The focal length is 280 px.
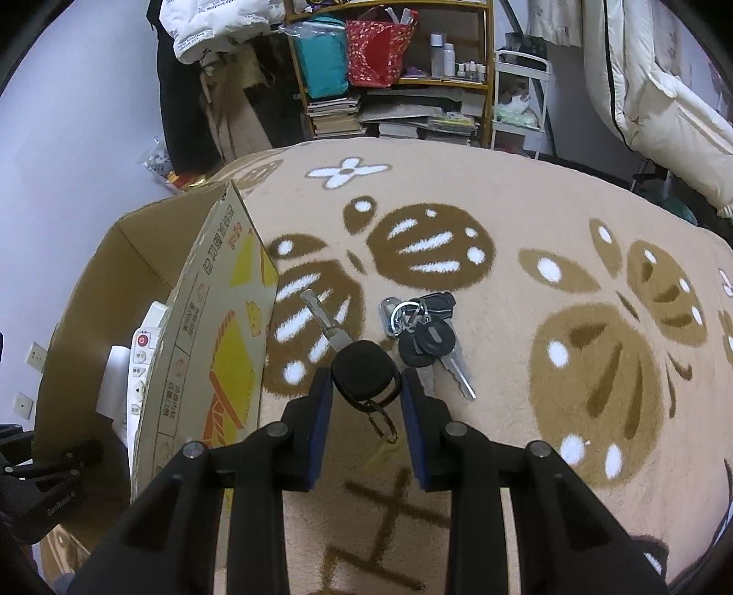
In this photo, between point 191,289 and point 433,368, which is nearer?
point 191,289

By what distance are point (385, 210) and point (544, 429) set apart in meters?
0.250

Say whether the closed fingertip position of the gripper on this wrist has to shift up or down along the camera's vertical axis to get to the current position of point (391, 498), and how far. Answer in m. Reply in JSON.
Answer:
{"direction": "down", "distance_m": 0.085}

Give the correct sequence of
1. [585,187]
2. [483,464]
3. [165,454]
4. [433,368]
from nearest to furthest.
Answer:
1. [483,464]
2. [165,454]
3. [433,368]
4. [585,187]

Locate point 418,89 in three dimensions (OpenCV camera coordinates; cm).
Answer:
(18.7, -77.1, 79.2)

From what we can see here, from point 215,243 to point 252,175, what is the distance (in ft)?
1.118

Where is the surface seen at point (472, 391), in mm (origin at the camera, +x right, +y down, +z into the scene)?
(72, 60, 177)

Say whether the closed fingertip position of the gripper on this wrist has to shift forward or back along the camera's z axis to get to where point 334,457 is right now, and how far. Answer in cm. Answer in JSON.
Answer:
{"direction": "forward", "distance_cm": 3.6}

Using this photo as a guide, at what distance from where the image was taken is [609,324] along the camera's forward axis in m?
0.185

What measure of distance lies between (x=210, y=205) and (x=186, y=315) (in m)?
0.108

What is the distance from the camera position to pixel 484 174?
32.3 cm

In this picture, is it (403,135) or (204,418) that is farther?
(403,135)

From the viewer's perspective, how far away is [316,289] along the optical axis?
0.240 m

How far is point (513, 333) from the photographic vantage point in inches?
7.76

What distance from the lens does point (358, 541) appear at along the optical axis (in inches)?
5.10

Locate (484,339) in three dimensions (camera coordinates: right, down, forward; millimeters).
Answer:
(89, 27, 199)

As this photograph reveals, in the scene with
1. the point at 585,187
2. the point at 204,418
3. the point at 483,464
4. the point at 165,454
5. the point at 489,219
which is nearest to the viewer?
the point at 483,464

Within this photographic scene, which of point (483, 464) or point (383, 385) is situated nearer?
point (483, 464)

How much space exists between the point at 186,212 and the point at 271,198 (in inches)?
6.62

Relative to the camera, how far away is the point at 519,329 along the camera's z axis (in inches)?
7.81

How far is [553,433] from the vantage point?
15.1 centimetres

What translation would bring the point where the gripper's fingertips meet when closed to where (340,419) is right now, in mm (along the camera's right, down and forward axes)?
(-19, 42, 50)

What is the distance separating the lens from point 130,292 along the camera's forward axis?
19.8 centimetres

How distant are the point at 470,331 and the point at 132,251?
313 mm

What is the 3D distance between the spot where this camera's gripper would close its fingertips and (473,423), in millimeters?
89

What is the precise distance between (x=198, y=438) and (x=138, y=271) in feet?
0.652

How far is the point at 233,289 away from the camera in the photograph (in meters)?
0.169
